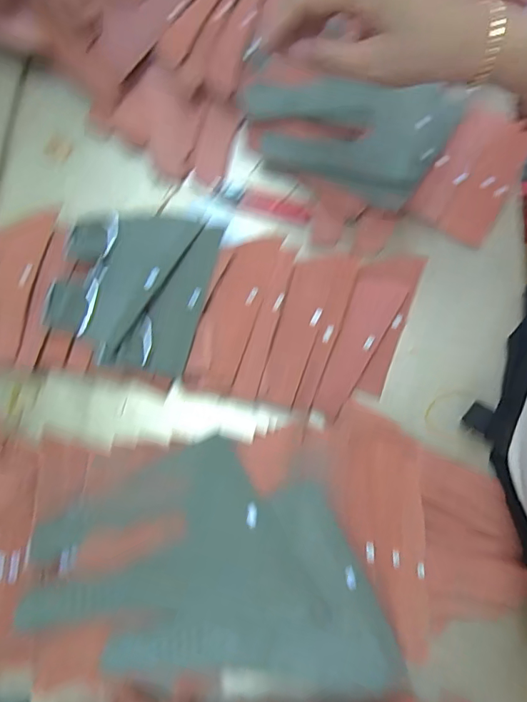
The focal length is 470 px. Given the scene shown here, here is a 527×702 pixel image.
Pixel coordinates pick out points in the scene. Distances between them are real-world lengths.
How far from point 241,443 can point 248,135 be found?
303 millimetres

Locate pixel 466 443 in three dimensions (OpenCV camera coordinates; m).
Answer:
(0.180, 0.082, 0.416)

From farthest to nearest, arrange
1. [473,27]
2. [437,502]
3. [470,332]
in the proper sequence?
1. [470,332]
2. [437,502]
3. [473,27]

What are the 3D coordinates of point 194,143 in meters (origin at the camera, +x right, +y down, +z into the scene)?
(-0.069, -0.207, 0.468)

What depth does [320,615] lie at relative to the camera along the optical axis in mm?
319

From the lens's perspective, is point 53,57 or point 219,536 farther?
point 53,57

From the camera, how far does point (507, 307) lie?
44.6 centimetres

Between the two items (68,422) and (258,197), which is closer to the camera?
(68,422)

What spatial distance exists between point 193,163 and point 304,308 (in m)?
0.19

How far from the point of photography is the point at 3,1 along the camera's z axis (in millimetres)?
440

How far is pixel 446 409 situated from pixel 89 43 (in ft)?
1.59

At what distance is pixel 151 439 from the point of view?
400 millimetres

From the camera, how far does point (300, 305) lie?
1.372 ft

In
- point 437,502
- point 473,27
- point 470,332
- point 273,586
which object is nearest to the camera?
point 473,27

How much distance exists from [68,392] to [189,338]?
12.1cm

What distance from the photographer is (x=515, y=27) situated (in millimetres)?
277

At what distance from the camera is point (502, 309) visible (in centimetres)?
44.6

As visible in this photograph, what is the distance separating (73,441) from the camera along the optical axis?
1.283 ft

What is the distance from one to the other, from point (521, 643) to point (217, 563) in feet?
0.85

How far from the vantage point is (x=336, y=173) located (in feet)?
1.50

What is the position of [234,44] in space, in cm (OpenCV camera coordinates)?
(-2.8, -29.3, 45.0)

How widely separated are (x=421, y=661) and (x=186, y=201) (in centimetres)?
44.7

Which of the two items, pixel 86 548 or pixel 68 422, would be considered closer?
pixel 86 548
